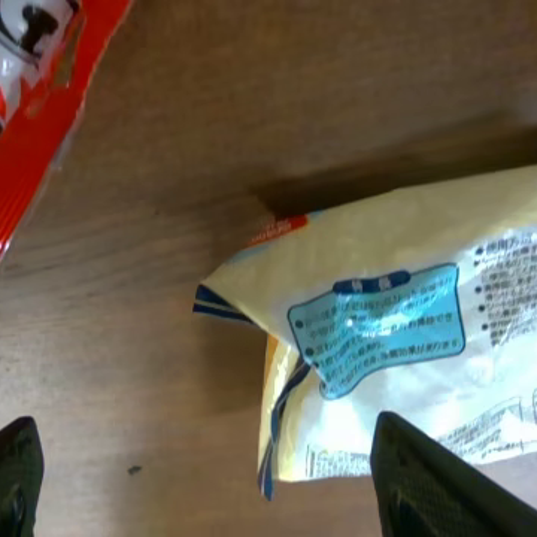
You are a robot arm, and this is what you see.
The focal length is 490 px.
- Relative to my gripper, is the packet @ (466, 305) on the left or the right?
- Right
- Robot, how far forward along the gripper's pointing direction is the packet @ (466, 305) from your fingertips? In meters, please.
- 0.063 metres
